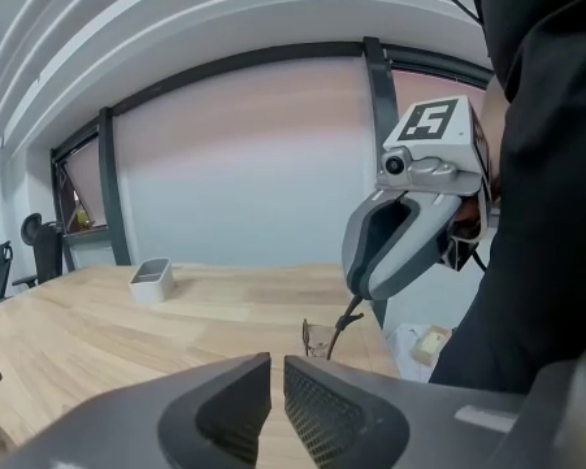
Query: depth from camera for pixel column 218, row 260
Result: 115.0 cm
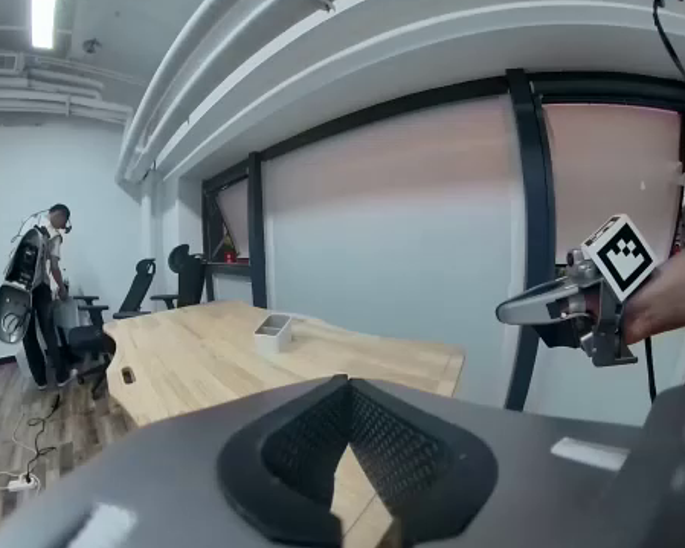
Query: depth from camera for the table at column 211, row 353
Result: 68.6 cm
